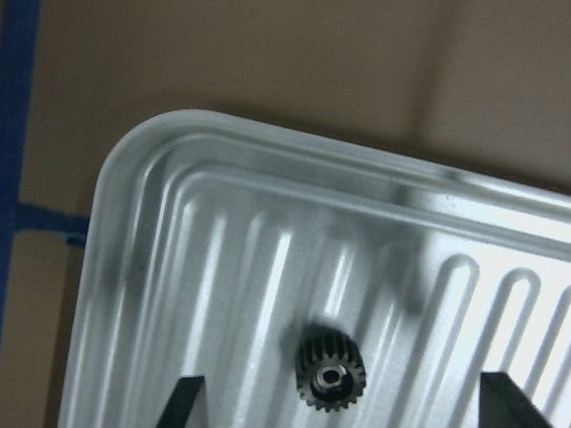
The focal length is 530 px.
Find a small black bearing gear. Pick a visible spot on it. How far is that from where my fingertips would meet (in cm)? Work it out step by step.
Where the fingertips would meet: at (340, 394), depth: about 16.0 cm
Small black bearing gear: at (330, 371), depth: about 16.4 cm
Ahead = object depth - fingertip depth = 16.4 - 16.0 = 0.4 cm
Right of the fingertips: about -0.3 cm
Down from the fingertips: about -0.6 cm
Total distance = sqrt(ahead^2 + right^2 + down^2) = sqrt(0.4^2 + (-0.3)^2 + (-0.6)^2) = 0.8 cm
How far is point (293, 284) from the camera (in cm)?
16.5
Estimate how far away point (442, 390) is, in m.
0.175
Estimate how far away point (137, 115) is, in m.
0.154
